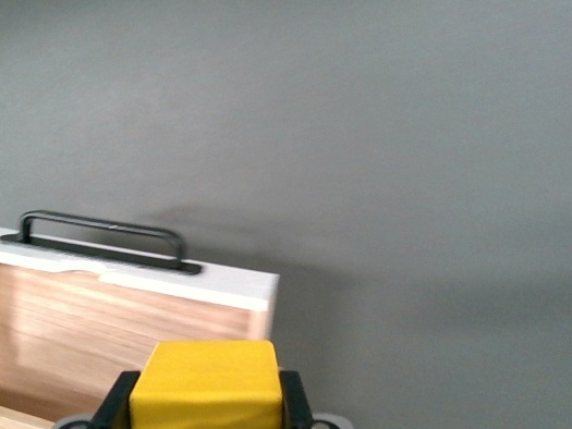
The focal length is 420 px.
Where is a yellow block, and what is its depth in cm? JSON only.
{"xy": [205, 403], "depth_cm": 12.7}
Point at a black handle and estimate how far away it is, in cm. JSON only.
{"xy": [173, 240], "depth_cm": 37.4}
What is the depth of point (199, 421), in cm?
12.7
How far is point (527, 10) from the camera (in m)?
0.388
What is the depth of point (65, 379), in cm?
46.3
